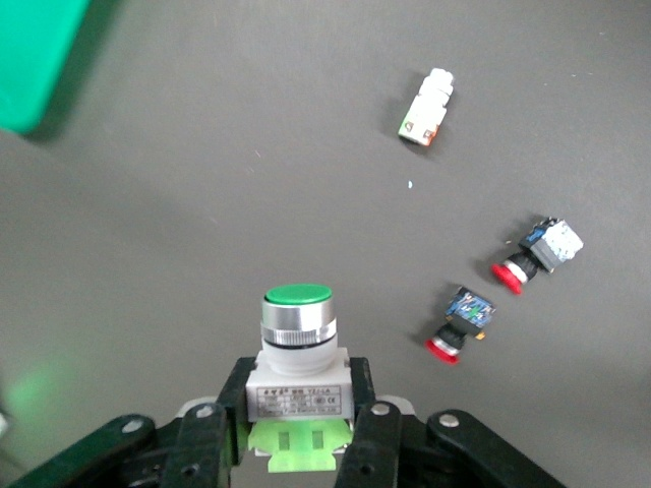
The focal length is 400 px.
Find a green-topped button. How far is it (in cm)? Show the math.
Location: (299, 294)
Edge pixels: (265, 294), (331, 294)
Size in the image = 331 - 265 = 66 px
True size: about 2.4 cm
Depth = focal length * true size / size in the image = 400 * 2.4 / 66 = 14.5 cm
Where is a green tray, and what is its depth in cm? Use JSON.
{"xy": [37, 27], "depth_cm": 39.4}
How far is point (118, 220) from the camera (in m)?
0.433
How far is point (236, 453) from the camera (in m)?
0.127
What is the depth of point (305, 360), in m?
0.135
